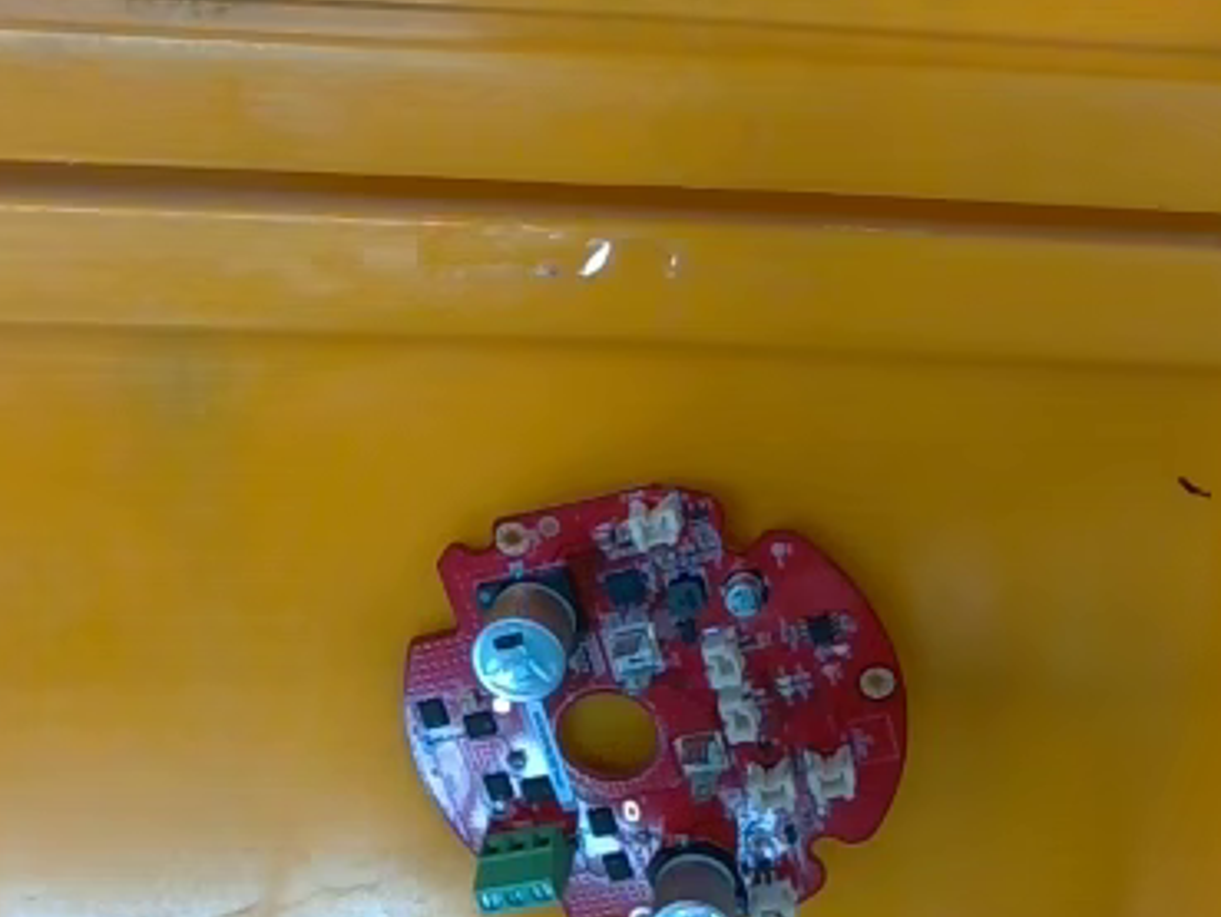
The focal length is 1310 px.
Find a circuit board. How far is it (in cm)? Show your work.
Position in the image: (772, 703)
Endpoints: (405, 713), (904, 704)
Size in the image = sqrt((904 - 405)**2 + (713 - 704)**2) = 499 px
True size ~ 9.1 cm
Distance = focal length * true size / size in the image = 1310 * 9.1 / 499 = 23.9 cm
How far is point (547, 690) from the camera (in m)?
0.218
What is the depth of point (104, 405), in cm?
22.0
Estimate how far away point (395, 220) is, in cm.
15.2
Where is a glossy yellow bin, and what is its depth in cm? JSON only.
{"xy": [170, 61], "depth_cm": 14.5}
